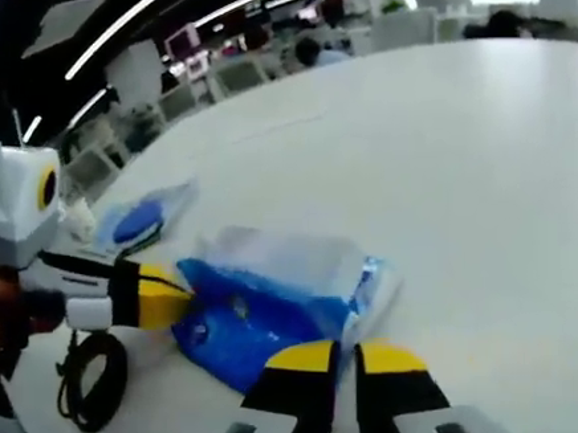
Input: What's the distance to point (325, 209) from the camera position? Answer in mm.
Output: about 245 millimeters
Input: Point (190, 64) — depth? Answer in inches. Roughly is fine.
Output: about 120 inches
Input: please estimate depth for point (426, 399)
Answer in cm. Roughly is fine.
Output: about 6 centimeters
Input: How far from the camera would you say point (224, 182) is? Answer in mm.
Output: about 379 millimeters
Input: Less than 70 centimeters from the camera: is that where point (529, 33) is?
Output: no
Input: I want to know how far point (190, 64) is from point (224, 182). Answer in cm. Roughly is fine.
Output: about 349 centimeters
